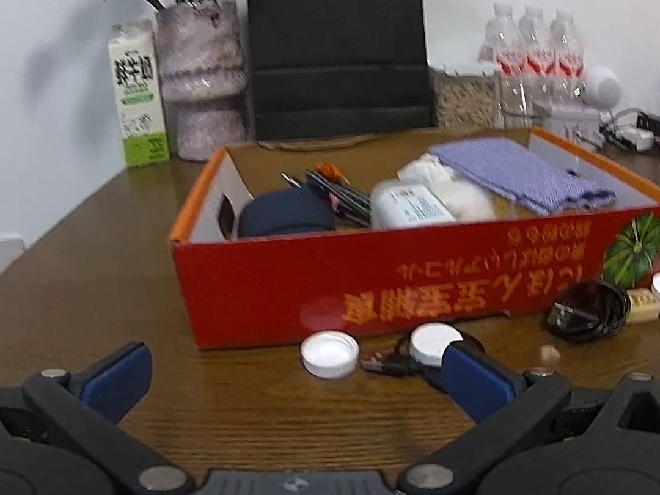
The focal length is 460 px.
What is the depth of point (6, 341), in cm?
28.1
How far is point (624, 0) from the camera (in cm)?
62.2
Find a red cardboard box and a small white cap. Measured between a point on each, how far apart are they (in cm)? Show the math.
Red cardboard box: at (360, 282), depth ≈ 24.2 cm
Small white cap: at (330, 354), depth ≈ 24.0 cm
Offset across the image ≈ 4.2 cm
Depth offset = 24.2 − 24.0 = 0.2 cm
Distance = √(offset across the image² + depth offset²) = √(4.2² + 0.2²) = 4.2 cm
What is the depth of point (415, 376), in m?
0.230
